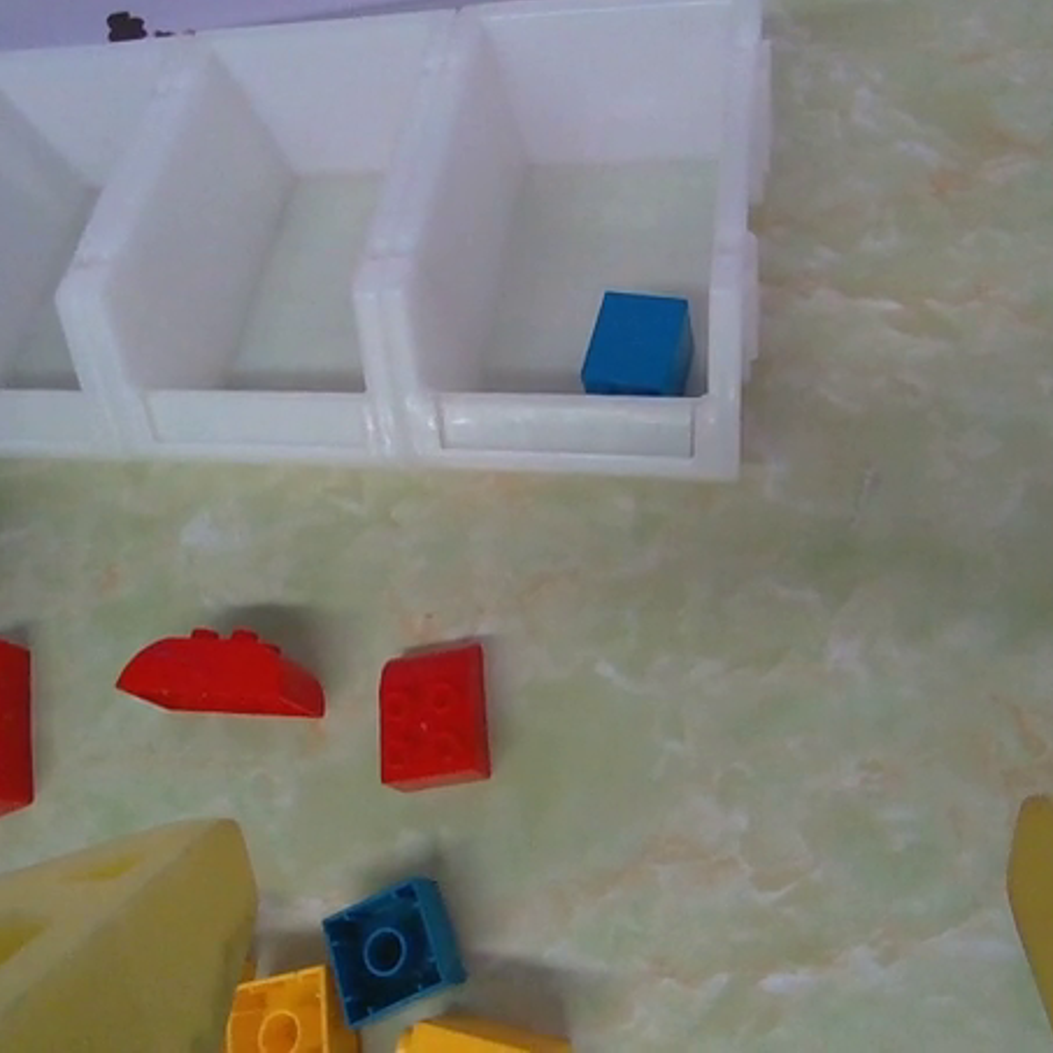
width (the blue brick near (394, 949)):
3.6cm
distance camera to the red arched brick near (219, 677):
30.6cm
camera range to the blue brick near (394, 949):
27.6cm
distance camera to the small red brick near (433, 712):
29.8cm
